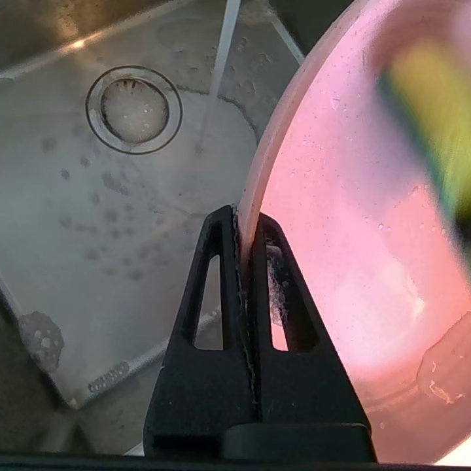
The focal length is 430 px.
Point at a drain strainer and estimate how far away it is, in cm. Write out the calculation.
Position in the image: (133, 103)
Edge pixels: (86, 109), (181, 109)
Size in pixels = 181 - 86 = 95 px
Real size: about 11.7 cm
Depth = focal length * real size / size in pixels = 430 * 11.7 / 95 = 53.0 cm
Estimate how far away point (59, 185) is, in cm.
49.1
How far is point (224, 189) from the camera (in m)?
0.532
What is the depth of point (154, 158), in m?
0.522
